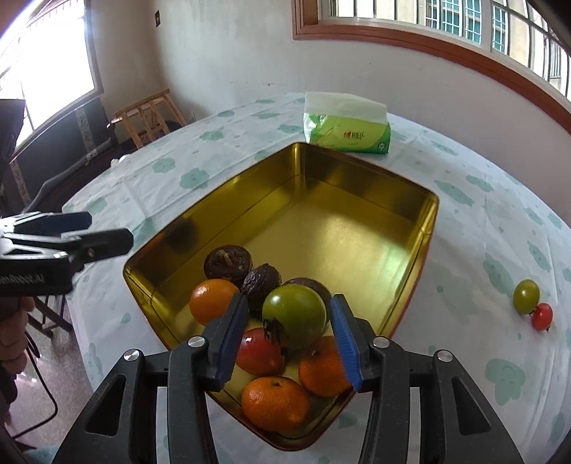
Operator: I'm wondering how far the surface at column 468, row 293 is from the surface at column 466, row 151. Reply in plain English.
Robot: 400 millimeters
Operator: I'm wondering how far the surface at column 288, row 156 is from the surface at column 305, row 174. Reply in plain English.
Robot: 37 millimeters
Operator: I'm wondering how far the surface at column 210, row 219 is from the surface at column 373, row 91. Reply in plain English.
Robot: 794 millimeters
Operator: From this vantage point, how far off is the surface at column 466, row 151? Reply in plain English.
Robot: I'd say 367 millimeters.
